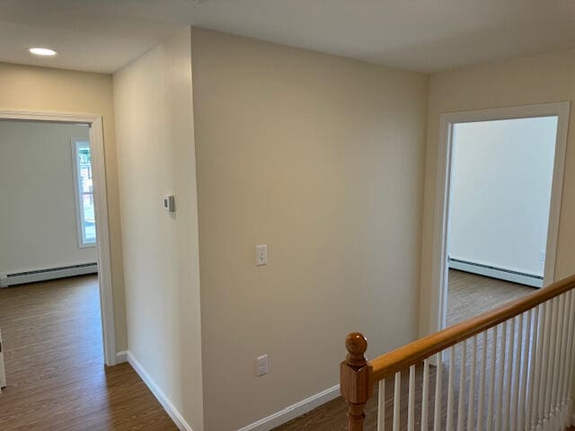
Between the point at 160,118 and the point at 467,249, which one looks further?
the point at 467,249

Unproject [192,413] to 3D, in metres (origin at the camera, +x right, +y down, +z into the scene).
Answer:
(-0.58, 1.21, 2.52)

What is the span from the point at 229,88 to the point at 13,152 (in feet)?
15.0

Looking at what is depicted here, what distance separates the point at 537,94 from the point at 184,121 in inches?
89.2

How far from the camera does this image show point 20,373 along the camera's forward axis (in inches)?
132

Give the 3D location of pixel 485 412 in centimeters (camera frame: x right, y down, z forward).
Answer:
(136, 136, 284)

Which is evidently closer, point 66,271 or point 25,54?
point 25,54

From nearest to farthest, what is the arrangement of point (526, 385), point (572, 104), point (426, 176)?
1. point (526, 385)
2. point (572, 104)
3. point (426, 176)

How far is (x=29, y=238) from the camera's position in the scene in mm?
5652

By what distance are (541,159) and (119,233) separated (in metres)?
5.21

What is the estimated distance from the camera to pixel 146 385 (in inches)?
125

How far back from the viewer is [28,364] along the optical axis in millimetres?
3510

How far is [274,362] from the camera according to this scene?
105 inches

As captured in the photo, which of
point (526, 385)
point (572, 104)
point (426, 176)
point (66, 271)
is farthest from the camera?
point (66, 271)

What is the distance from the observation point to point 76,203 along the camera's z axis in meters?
5.99

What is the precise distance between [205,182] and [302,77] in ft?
3.05

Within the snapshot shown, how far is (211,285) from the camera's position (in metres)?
2.31

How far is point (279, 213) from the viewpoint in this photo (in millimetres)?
2545

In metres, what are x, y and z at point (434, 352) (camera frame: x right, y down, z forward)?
(0.54, 0.50, 1.52)

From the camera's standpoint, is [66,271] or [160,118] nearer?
[160,118]

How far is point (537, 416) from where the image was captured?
7.57 ft

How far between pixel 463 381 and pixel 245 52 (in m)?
1.94

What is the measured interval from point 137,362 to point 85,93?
2159mm
